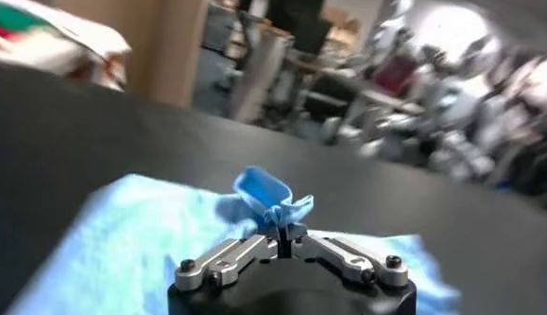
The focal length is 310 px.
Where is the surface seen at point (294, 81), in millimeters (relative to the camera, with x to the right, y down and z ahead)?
(154, -566, 2325)

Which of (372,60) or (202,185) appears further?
(372,60)

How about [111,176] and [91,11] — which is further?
[91,11]

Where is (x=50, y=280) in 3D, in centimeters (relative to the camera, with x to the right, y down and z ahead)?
(-15.7, 8.6, 21.4)

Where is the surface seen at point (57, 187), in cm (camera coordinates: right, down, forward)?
(-21.1, 2.9, 29.6)

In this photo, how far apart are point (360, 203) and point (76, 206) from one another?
37.8cm

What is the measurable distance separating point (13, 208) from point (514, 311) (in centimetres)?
54.6

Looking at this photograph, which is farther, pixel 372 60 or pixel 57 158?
pixel 372 60

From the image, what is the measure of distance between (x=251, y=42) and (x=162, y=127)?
3.114 metres

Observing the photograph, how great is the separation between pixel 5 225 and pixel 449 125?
6.895 ft

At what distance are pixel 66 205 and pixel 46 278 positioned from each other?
8.5 centimetres

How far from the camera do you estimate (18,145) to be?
0.330 meters

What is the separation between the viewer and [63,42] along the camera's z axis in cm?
71.0

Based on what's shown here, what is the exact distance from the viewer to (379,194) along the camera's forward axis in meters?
0.540

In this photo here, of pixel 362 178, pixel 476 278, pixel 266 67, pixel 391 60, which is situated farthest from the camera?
pixel 266 67

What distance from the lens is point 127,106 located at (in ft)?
1.656

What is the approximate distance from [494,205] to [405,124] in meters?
1.529

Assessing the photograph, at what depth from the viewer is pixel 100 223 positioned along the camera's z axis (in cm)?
27.4

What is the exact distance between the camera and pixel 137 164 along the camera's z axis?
1.233 ft

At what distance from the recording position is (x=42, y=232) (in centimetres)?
24.9

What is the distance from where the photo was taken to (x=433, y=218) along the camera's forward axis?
531mm

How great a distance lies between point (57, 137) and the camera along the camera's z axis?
0.366m

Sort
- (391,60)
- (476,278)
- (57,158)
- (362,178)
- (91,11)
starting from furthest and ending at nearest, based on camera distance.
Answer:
(391,60) → (91,11) → (362,178) → (476,278) → (57,158)
